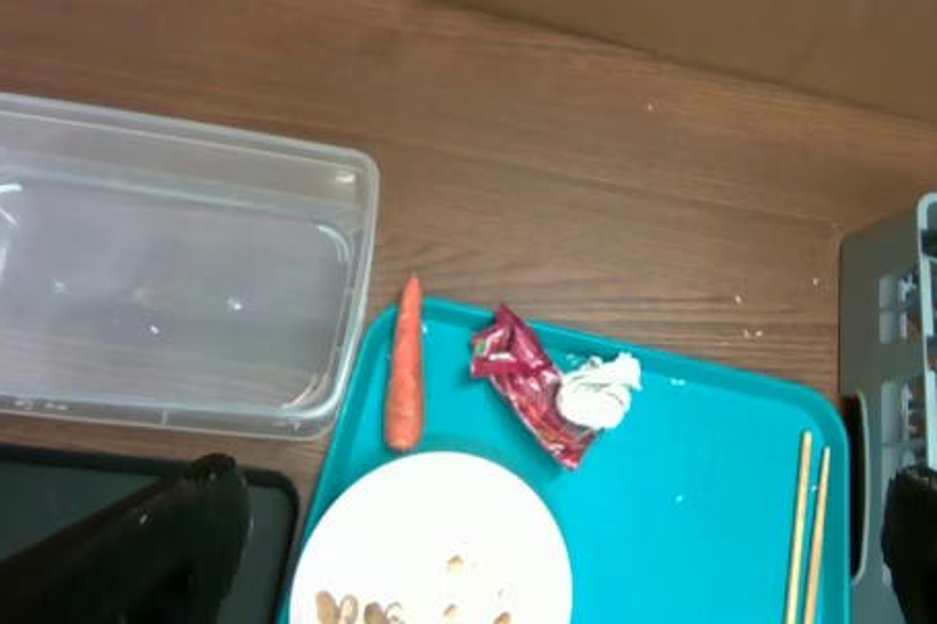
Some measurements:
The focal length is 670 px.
[request] Which side of the gripper, from the camera's view, would a correct description put the carrot on, right or left?
[reply] left
[request] Which way should the gripper move sideways to bump into the carrot, left or right, from the camera's view?
[reply] left
